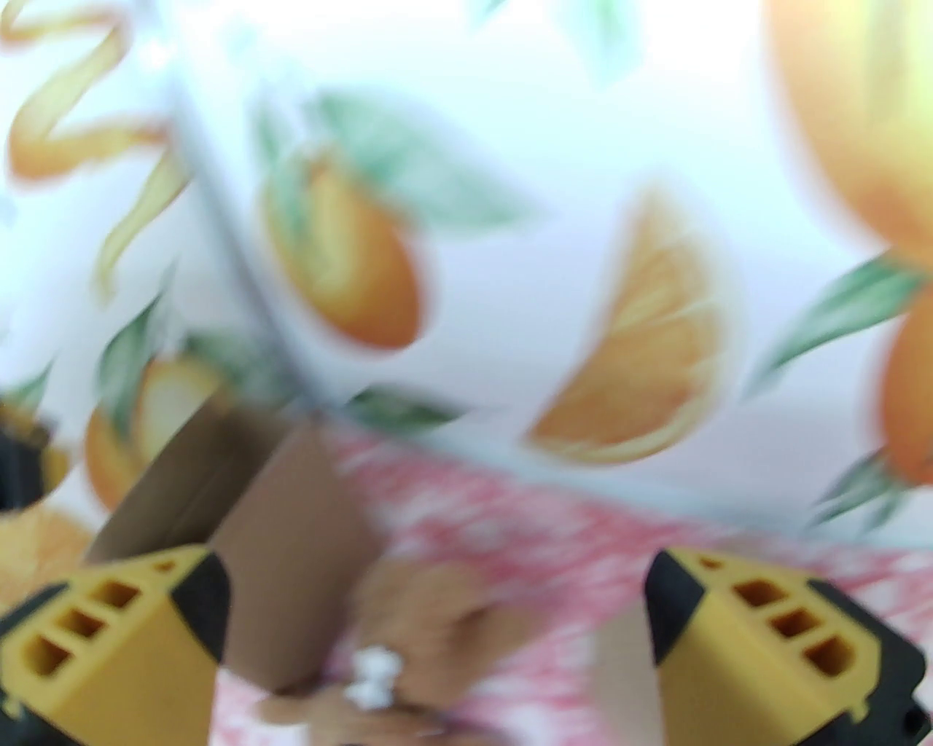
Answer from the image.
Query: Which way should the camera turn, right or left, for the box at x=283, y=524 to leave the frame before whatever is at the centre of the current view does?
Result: right
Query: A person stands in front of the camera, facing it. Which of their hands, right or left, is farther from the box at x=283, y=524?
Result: left
